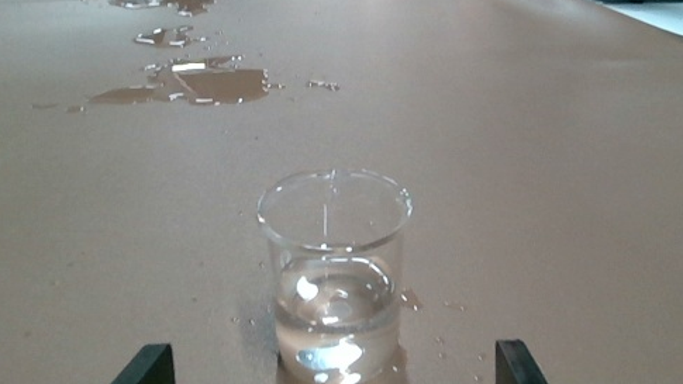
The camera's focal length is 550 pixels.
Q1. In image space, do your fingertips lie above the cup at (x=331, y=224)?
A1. No.

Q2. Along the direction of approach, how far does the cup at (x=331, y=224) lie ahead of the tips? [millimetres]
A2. 112 millimetres in the pointing direction.

